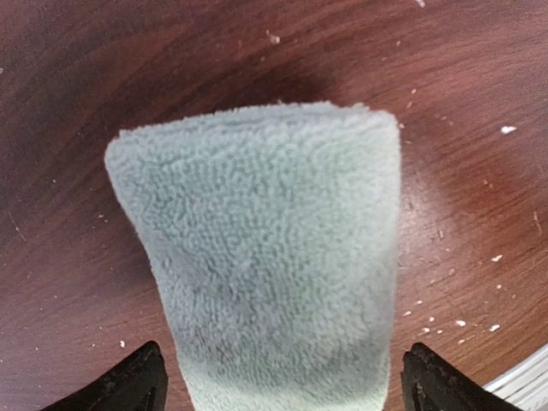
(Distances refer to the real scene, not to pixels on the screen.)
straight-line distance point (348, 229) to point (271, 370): 0.046 m.
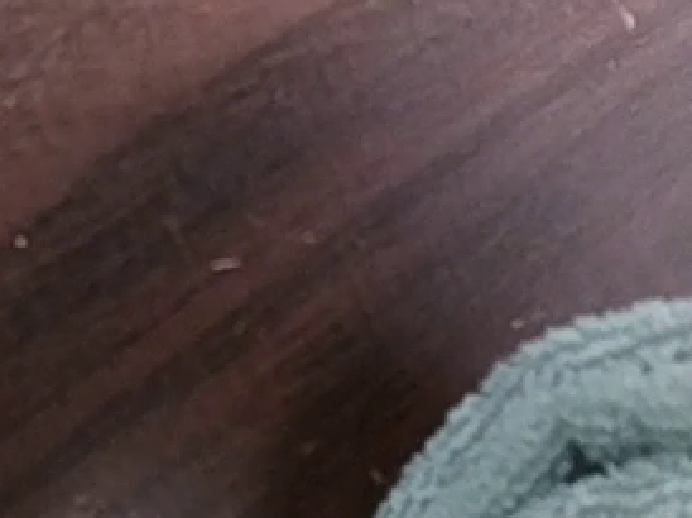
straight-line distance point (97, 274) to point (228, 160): 0.017 m.
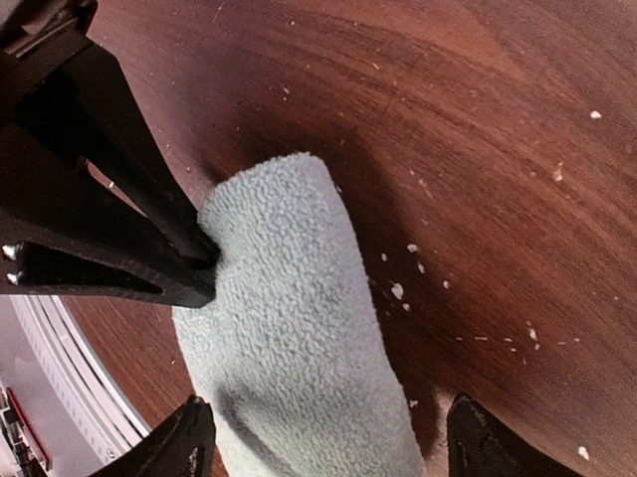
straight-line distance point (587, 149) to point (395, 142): 0.065 m.
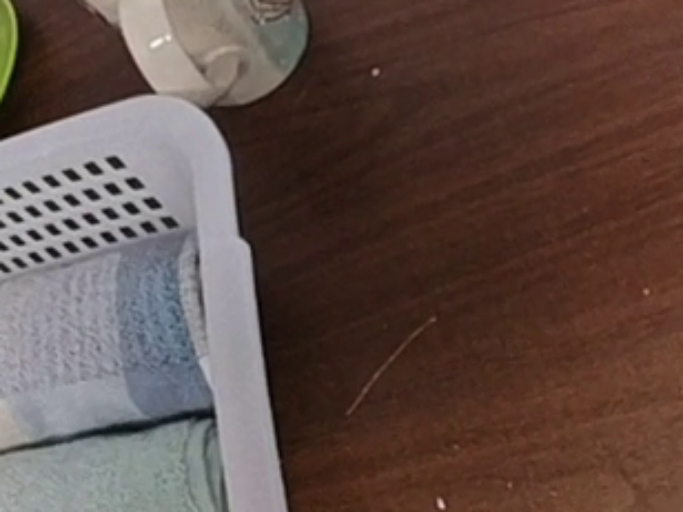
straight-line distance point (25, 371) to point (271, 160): 0.151 m.
